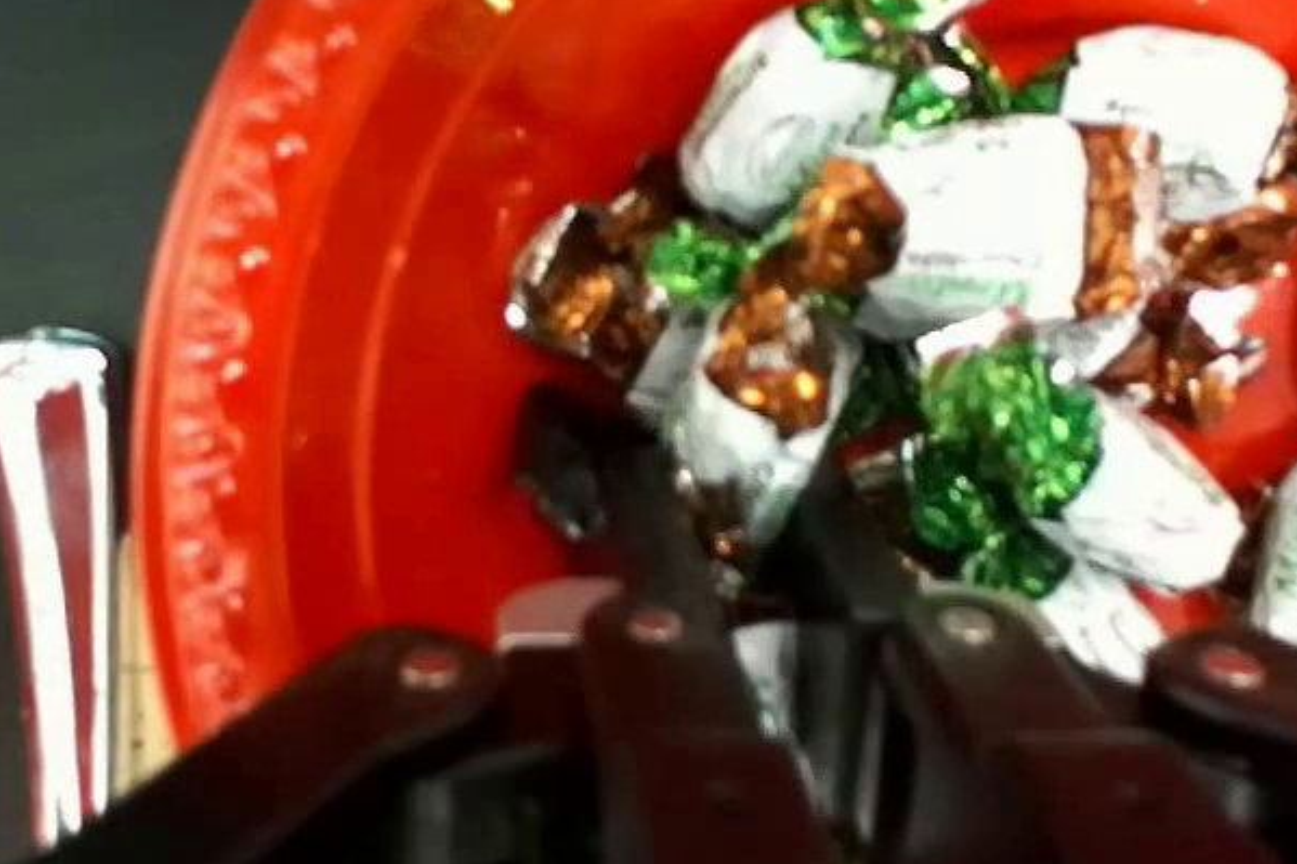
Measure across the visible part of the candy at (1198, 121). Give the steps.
True span ≈ 2.3 cm
Edge pixels: (1086, 39), (1267, 172)
Span in pixels = √((1267 - 1086)² + (172 - 39)²) = 225 px
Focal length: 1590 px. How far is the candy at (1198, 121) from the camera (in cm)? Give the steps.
Distance = focal length · true span / span in pixels = 1590 · 2.3 / 225 = 16.3 cm
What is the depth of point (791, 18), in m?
0.157
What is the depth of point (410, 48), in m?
0.135
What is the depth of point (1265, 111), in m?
0.160
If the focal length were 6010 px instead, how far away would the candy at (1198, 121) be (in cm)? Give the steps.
Distance = focal length · true span / span in pixels = 6010 · 2.3 / 225 = 61.4 cm
